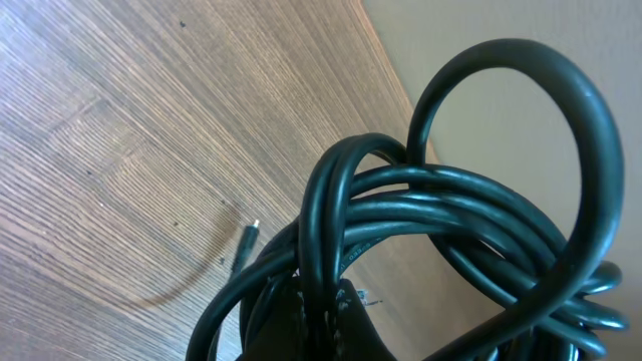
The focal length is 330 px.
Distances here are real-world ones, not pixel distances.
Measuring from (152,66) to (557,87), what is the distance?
248 mm

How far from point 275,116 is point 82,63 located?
149 mm

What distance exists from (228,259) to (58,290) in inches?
4.47

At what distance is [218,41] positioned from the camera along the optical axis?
266 millimetres

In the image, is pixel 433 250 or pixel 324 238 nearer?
pixel 324 238

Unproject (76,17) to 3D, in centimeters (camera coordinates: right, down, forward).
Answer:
(-15.5, -10.4, 20.3)

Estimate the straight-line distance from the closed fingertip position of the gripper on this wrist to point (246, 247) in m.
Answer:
0.205

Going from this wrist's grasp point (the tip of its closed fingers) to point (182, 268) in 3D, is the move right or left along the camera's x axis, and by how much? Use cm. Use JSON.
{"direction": "left", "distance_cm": 10.7}

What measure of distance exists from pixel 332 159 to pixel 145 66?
20.6cm

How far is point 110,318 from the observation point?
22.0 centimetres

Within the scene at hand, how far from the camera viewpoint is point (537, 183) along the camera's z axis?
17.47 inches

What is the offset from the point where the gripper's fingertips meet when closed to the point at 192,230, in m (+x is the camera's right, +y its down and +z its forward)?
(-0.101, 0.005, 0.160)

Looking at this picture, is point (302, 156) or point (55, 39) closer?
point (55, 39)

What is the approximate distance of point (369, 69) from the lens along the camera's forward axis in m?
0.394

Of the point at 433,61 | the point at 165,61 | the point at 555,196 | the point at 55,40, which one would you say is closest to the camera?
the point at 55,40

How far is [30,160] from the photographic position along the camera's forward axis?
19.1 centimetres

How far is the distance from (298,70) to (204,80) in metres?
0.099

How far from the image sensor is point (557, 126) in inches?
14.54

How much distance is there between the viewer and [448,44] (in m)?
0.365

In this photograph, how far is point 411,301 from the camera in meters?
0.468

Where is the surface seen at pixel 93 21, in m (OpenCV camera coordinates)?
(-0.148, -0.104, 0.209)

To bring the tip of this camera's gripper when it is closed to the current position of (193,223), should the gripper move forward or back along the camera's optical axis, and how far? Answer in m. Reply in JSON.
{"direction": "forward", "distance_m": 0.161}

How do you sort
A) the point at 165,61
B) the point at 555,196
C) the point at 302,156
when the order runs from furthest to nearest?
the point at 555,196 → the point at 302,156 → the point at 165,61

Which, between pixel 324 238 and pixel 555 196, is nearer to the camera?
pixel 324 238

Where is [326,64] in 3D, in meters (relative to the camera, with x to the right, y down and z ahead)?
(0.005, -0.125, 0.347)

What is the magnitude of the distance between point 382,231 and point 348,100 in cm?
29.8

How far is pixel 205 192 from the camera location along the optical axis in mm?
262
